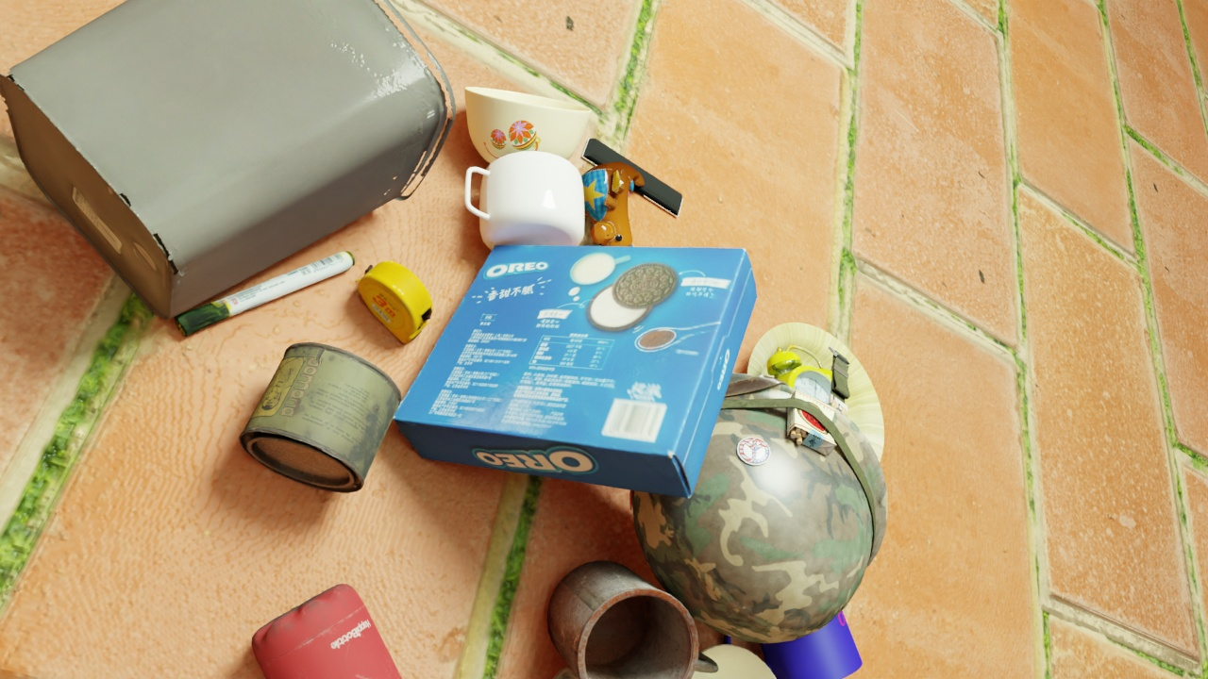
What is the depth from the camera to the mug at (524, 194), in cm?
77.3
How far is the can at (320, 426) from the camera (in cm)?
61.7
